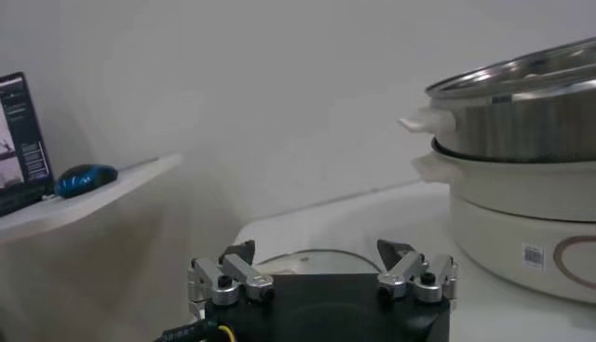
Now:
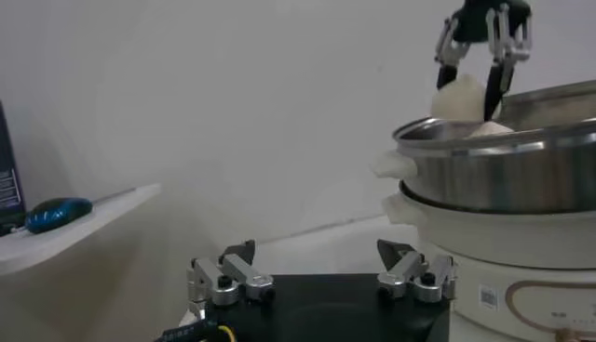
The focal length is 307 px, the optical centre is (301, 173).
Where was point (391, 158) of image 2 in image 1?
[425, 112]
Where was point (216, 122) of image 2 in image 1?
[235, 90]
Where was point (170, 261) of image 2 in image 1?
[194, 232]
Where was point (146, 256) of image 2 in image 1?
[170, 227]
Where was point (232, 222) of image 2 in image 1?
[253, 193]
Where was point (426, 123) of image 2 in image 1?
[463, 80]
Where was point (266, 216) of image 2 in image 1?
[288, 186]
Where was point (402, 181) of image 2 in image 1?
[435, 139]
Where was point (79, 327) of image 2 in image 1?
[111, 295]
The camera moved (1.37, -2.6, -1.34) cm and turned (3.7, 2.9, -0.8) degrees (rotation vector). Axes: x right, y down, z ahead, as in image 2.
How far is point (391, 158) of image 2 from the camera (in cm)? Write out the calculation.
Same point in image 1: (425, 112)
Lens distortion: small
Corrected for the turn = (425, 112) rotated by (-3.7, -2.9, 0.8) degrees = (407, 135)
Shift in y = 135 - 158 = -23 px
Pixels from centre = 135 - 173 = -38 px
Depth = (focal length * move down - pixels from centre * move ahead) / shift = (307 * (-2.6) - (-38) * (-1.34)) / (-23) = (-798.2 - 50.92) / (-23) = -849.12 / (-23) = 36.9 cm
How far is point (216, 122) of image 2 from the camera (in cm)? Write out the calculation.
Same point in image 1: (235, 90)
Lens distortion: small
Corrected for the turn = (235, 90) rotated by (-3.7, -2.9, 0.8) degrees = (221, 109)
Shift in y = 109 - 122 = -13 px
Pixels from centre = 109 - 173 = -64 px
Depth = (focal length * move down - pixels from centre * move ahead) / shift = (307 * (-2.6) - (-64) * (-1.34)) / (-13) = (-798.2 - 85.76) / (-13) = -883.96 / (-13) = 68.0 cm
